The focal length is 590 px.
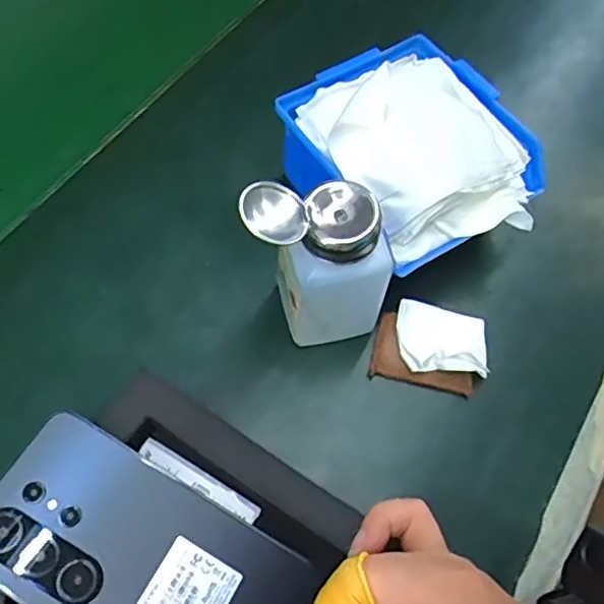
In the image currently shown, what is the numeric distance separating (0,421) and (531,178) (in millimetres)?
349

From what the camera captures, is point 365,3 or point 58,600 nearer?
point 58,600

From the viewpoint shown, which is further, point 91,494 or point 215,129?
point 215,129

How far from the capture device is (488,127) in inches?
14.50

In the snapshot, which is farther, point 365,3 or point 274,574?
point 365,3

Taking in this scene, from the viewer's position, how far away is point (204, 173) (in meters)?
0.42

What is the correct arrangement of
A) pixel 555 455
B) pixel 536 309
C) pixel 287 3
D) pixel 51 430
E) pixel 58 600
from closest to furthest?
pixel 58 600 < pixel 51 430 < pixel 555 455 < pixel 536 309 < pixel 287 3

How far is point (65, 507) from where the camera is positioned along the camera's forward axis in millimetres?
272

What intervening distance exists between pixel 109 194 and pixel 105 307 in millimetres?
87

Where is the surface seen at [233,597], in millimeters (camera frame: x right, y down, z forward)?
(-31, 135, 270)

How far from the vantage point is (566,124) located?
1.695 ft

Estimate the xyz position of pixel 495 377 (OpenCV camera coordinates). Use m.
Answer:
(0.115, 0.045, 0.350)

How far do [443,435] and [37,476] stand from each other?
21.6 centimetres

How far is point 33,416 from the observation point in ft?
1.09

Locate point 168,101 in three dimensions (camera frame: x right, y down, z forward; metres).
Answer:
(-0.103, -0.155, 0.453)

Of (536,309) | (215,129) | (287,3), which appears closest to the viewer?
(536,309)

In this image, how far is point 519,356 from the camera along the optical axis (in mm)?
365

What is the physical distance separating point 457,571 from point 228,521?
11.2 centimetres

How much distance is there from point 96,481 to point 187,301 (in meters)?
0.13

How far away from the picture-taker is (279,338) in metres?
0.36

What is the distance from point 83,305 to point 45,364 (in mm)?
43

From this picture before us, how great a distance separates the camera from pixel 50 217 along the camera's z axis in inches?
15.58

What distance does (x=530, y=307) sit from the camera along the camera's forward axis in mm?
390
